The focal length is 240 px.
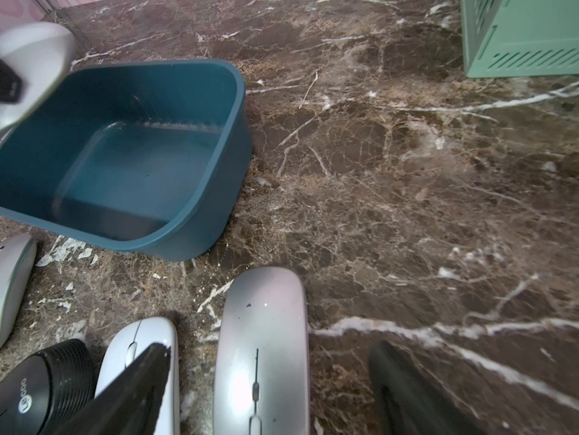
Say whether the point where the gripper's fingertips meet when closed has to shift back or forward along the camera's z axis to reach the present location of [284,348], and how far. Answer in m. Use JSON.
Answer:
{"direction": "forward", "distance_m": 0.050}

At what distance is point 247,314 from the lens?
0.510 feet

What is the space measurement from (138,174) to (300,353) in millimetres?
234

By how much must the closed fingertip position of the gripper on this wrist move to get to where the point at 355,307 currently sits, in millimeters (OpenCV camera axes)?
(53, 6, 75)

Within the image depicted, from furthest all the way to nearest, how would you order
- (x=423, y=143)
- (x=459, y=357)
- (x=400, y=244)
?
(x=423, y=143) > (x=400, y=244) > (x=459, y=357)

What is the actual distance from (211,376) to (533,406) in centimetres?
18.1

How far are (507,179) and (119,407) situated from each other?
0.821 ft

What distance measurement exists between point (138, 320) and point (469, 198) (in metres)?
0.259

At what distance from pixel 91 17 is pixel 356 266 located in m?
0.686

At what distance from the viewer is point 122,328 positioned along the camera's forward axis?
0.567 feet

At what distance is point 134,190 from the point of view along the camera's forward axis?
0.797 feet

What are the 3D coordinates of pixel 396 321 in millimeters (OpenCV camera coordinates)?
(67, 62, 163)

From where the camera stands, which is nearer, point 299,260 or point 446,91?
point 299,260

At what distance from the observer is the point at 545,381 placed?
0.142 m

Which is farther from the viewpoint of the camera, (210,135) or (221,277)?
(210,135)

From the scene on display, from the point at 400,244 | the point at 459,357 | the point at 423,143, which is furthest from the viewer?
the point at 423,143

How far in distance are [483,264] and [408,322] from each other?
61mm

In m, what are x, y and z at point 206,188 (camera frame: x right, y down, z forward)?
(-0.053, -0.017, 0.151)

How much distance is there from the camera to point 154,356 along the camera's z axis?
0.082 m

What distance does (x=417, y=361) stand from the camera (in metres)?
0.152

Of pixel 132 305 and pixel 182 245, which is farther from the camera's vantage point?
pixel 132 305

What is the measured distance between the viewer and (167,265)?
0.203 metres

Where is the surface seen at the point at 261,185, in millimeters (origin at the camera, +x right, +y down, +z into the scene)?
(-27, -28, 223)

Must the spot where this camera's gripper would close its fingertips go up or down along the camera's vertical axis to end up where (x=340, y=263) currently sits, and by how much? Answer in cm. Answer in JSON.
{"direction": "up", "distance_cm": 1.9}

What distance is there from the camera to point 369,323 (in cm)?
16.4

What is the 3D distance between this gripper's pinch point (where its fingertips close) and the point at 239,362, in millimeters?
61

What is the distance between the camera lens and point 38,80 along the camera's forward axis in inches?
5.46
